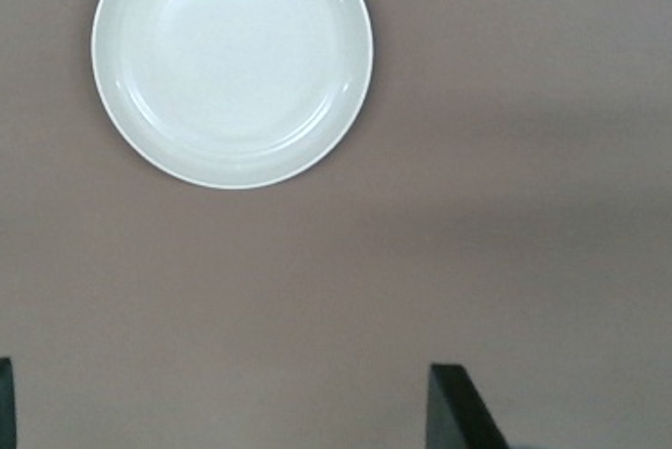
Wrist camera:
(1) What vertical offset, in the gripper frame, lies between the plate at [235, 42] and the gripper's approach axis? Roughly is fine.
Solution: up 77 mm
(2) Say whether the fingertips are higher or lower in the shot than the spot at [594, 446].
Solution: higher
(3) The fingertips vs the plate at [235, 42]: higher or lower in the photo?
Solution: lower
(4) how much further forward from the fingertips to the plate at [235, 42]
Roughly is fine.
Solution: approx. 360 mm
